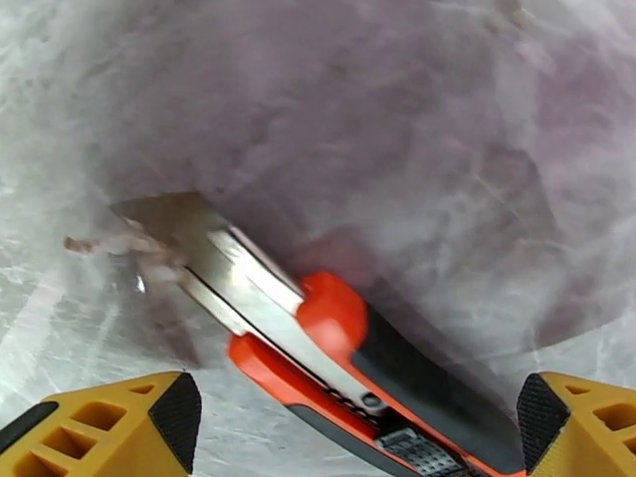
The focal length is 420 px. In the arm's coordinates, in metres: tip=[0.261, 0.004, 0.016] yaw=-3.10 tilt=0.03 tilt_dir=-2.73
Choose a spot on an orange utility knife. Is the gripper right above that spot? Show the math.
Orange utility knife: at (346, 345)
Where the gripper would land: (366, 398)
Offset right in the picture ≈ -0.004 m
Offset up in the picture ≈ 0.022 m
Picture right, in the arm's axes = (cos(yaw), sin(yaw)) = (cos(-3.10), sin(-3.10)) = (-0.999, -0.042)
Picture up, in the arm's axes = (-sin(yaw), cos(yaw)) = (0.042, -0.999)
Move = offset right · picture right + offset up · picture up = -0.004 · (-0.999, -0.042) + 0.022 · (0.042, -0.999) = (0.005, -0.022) m
Goal = tip + move = (0.261, 0.004) + (0.005, -0.022) = (0.266, -0.018) m
Distance to move = √(0.005² + (-0.022)²) = 0.023 m
Lined up (within 0.02 m)? 0.023 ≥ 0.02, so no
